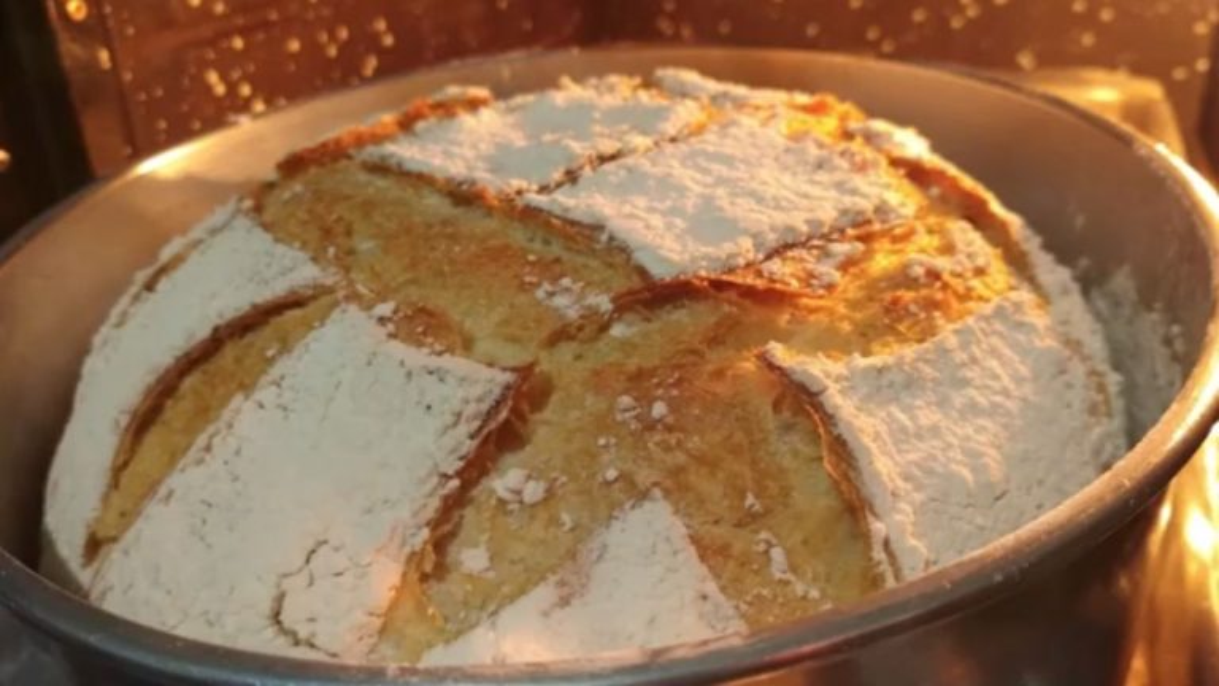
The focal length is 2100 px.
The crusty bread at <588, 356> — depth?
16.7 inches.
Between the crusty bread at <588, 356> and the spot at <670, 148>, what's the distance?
2.9 inches.
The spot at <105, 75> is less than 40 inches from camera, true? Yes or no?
Yes.
